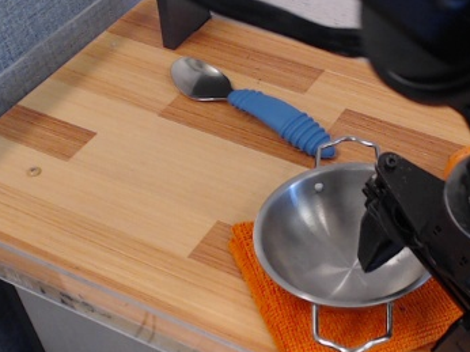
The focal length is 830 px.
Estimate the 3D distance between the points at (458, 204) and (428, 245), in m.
0.04
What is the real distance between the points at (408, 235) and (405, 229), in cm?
0.4
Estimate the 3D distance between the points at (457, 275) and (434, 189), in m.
0.04
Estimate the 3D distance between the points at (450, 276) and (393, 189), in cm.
4.3
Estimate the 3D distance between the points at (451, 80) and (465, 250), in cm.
14.8
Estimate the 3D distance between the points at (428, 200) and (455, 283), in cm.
3.8
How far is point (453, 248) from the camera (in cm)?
32.4
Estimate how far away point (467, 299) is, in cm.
35.1
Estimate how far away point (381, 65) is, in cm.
19.1
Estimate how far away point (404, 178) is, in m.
0.35
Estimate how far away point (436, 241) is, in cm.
33.1
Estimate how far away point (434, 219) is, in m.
0.32
